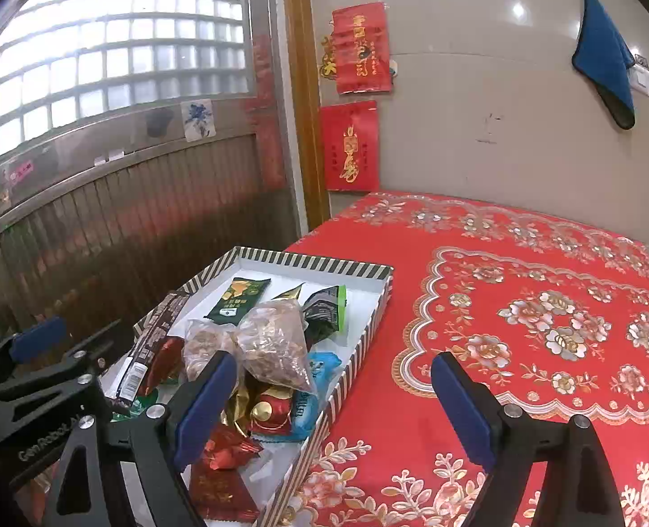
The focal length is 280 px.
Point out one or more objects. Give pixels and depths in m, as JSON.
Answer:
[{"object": "red tablecloth", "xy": [526, 329], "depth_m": 0.232}]

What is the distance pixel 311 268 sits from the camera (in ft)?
1.11

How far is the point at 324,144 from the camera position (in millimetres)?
769

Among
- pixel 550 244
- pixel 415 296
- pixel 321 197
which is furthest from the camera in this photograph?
pixel 321 197

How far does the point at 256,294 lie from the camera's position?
0.32m

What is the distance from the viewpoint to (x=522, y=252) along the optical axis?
0.37 metres

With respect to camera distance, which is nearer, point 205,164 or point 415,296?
point 415,296

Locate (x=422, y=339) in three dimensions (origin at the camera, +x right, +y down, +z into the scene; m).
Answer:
(0.094, 0.072, 0.246)

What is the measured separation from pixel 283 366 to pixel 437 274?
258mm

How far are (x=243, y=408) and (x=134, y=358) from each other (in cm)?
9.3

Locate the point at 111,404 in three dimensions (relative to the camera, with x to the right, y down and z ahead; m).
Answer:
(-0.151, 0.095, 0.130)

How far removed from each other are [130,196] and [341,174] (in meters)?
0.57

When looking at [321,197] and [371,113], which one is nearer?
[371,113]

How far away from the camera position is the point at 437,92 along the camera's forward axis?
556 mm

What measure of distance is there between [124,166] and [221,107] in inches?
9.77

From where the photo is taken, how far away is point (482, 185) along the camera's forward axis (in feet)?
1.99

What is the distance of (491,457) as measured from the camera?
0.05 m

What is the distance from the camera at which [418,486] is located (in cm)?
12.6
